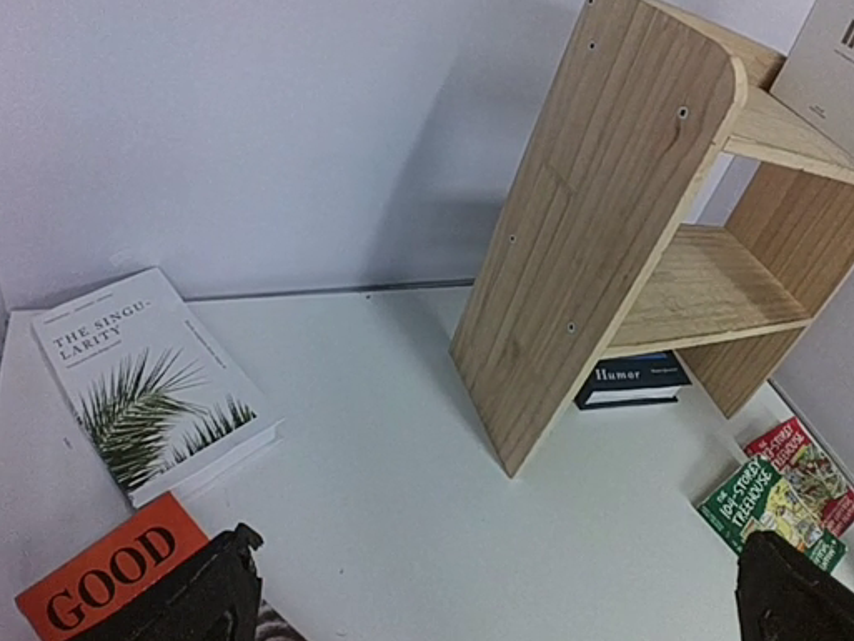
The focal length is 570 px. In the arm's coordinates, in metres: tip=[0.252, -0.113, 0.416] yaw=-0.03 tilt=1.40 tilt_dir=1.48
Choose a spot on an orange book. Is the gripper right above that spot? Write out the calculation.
Orange book: at (109, 573)
Going straight down, the gripper lands: below the image
Gap right in the image ≈ -0.204 m
Gap up in the image ≈ 0.092 m
Image right, in the arm's axes = (cos(yaw), sin(yaw)) = (cos(-0.03), sin(-0.03)) = (1.000, -0.030)
Image up, in the arm's axes = (-sin(yaw), cos(yaw)) = (0.030, 1.000)
Move = gap right × image right + gap up × image up = -0.204 × (1.000, -0.030) + 0.092 × (0.030, 1.000) = (-0.201, 0.098) m
Goal = tip + move = (0.252, -0.113) + (-0.201, 0.098) = (0.051, -0.015) m
Length of the move = √((-0.201)² + 0.098²) = 0.224 m
Lined up (within 0.02 m)? 0.224 ≥ 0.02, so no
